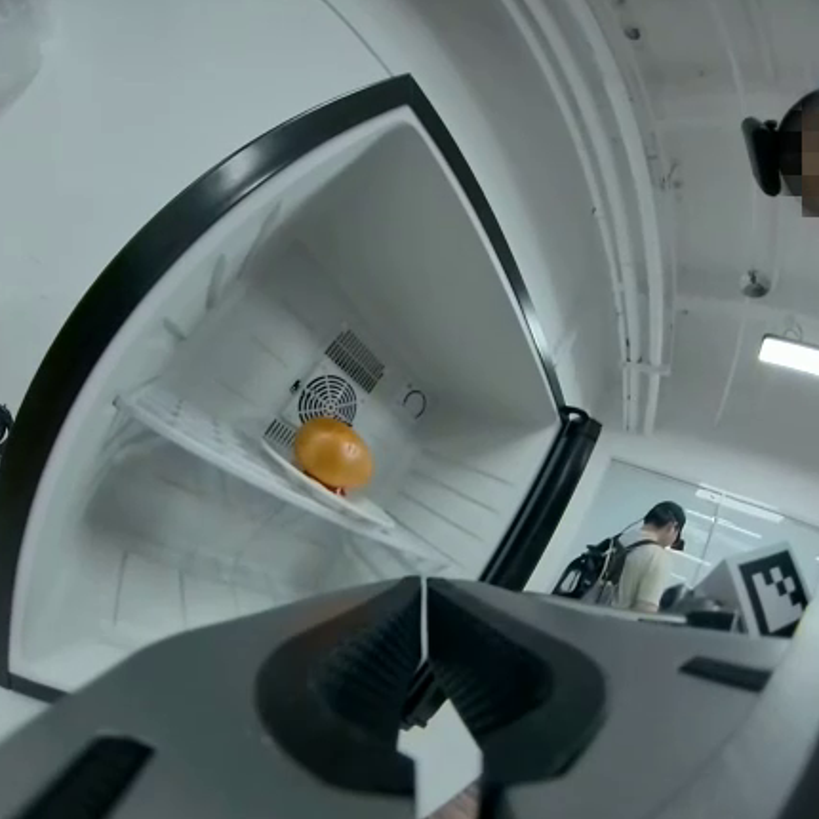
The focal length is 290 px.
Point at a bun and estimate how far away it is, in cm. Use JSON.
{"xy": [334, 458], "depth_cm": 25.5}
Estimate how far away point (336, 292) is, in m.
0.328
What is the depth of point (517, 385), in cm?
34.2
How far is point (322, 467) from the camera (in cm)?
25.2
